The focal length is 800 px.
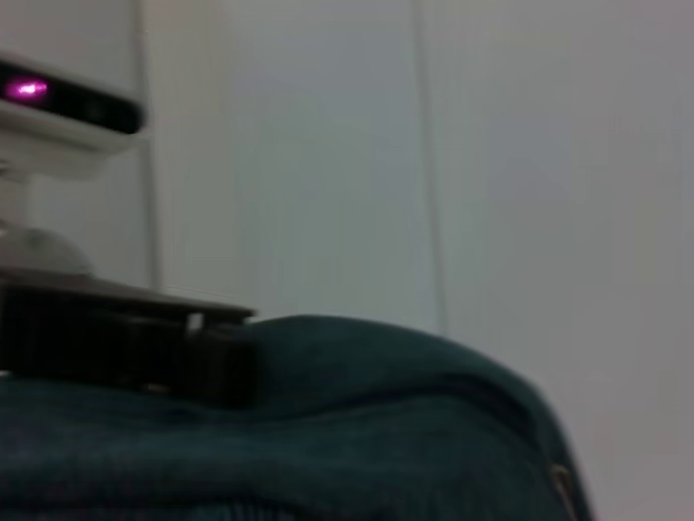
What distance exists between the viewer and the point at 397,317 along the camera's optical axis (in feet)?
2.487

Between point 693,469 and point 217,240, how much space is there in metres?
0.758

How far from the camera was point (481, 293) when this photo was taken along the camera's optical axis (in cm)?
66.1

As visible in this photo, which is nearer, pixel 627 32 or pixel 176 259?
pixel 627 32

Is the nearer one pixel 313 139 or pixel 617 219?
pixel 617 219

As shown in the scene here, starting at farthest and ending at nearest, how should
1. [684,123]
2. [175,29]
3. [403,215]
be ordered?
[175,29], [403,215], [684,123]

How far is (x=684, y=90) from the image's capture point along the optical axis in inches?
19.73

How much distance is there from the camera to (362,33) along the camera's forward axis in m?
0.762

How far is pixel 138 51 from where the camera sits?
132.5 centimetres

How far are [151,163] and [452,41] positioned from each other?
0.793 meters

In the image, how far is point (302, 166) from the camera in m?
0.871

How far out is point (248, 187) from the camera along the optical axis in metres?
0.987

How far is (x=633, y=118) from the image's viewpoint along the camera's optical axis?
53.1cm

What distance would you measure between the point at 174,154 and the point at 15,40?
0.303m

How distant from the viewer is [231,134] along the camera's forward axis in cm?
108.4

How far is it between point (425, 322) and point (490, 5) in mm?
273

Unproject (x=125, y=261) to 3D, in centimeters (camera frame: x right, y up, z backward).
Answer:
(-37.0, -0.2, -133.1)

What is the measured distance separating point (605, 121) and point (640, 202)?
60 millimetres

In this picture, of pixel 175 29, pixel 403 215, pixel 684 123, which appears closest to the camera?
pixel 684 123

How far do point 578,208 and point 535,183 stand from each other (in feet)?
0.140

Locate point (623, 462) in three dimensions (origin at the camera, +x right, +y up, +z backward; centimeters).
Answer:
(19.0, -13.9, -56.0)

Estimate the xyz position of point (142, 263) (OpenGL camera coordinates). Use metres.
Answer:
(-0.344, -0.004, -1.342)
